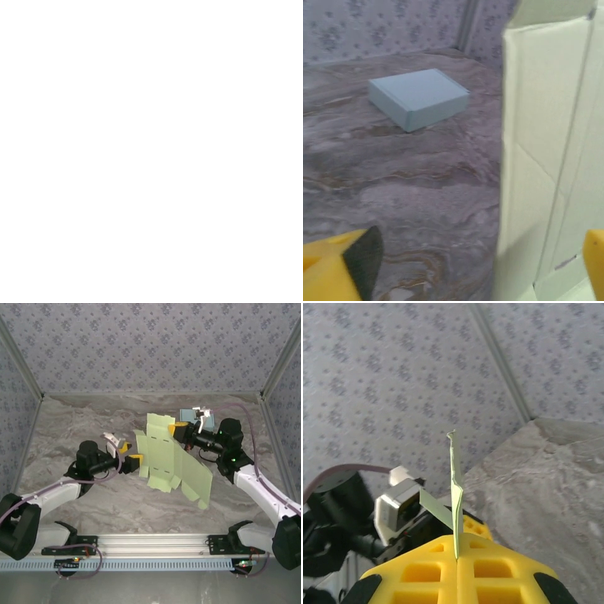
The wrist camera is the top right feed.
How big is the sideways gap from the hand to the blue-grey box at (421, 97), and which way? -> 9.8 cm to the left, roughly.
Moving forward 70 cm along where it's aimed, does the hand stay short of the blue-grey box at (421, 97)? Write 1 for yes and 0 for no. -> 0
